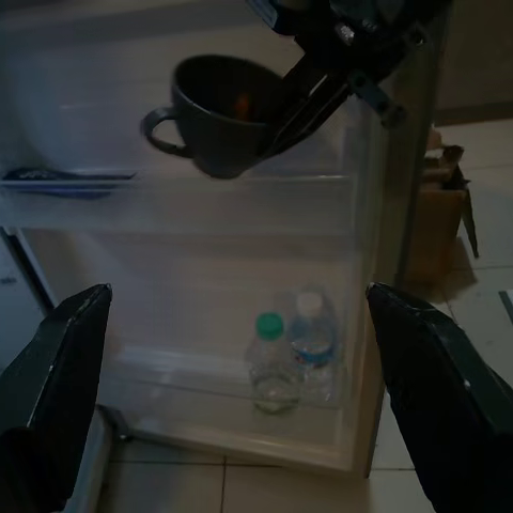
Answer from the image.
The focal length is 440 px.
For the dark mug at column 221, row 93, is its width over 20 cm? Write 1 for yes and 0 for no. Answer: 0
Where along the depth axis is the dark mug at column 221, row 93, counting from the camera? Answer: 30.5 cm.
